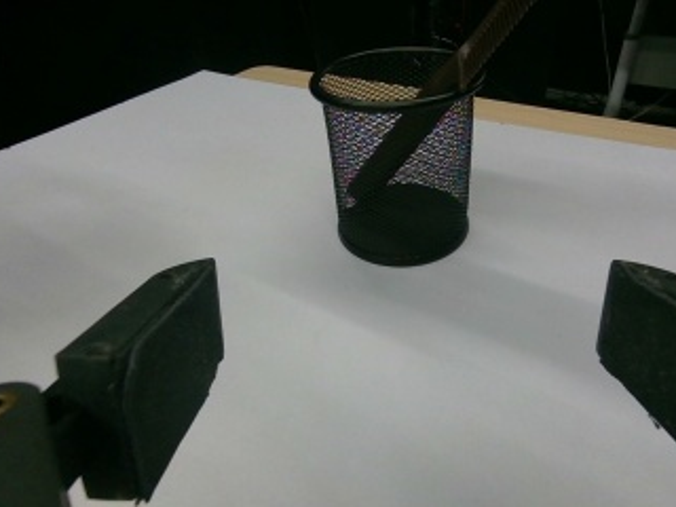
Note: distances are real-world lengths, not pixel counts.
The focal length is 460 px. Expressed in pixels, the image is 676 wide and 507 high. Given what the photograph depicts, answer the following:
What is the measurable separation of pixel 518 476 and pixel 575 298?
102mm

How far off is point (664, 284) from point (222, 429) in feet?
0.576

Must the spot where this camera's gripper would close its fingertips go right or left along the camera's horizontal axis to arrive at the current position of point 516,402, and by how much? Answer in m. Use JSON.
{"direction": "right", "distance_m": 0.059}

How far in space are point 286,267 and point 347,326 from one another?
62 millimetres

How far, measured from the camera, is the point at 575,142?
0.350 m

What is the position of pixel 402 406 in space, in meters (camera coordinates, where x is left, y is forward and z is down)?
(-0.028, 0.195, 0.066)

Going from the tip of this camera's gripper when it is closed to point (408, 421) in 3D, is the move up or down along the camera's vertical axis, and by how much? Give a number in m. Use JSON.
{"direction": "down", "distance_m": 0.062}

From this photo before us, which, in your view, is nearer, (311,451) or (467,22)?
(311,451)

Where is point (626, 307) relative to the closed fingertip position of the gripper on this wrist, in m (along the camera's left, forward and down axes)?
(-0.037, -0.030, 0.002)

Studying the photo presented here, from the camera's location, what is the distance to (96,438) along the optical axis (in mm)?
64

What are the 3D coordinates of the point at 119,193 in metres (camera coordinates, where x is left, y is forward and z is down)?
(0.169, 0.367, -0.047)

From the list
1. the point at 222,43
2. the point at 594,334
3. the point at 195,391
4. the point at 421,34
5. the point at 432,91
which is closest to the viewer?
the point at 195,391

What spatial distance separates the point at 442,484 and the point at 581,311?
0.114m

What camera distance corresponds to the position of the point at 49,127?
1.161m

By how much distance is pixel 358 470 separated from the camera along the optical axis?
177 mm

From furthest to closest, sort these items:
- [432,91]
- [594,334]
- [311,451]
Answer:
[432,91], [594,334], [311,451]

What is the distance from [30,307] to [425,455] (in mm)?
237

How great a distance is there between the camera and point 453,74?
0.219 m

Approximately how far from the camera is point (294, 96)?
496 millimetres

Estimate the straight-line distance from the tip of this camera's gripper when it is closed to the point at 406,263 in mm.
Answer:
152

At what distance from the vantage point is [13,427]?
55 millimetres

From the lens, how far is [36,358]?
9.55 inches

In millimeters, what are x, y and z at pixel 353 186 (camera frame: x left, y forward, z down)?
(-9, 243, -35)

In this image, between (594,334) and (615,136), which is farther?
(615,136)

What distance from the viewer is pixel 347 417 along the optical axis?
0.195 meters

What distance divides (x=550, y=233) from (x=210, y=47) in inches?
59.44
